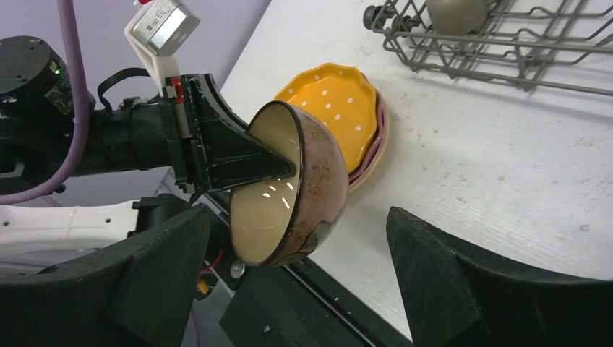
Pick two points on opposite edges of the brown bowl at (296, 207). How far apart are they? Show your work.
Actual size ≈ 10.5 cm
Opposite edges: (269, 265), (310, 115)
Size in pixels = √((310 - 269)² + (265 - 115)²) = 156 px
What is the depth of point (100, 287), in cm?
6.8
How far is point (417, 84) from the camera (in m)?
0.424
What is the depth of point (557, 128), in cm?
30.7
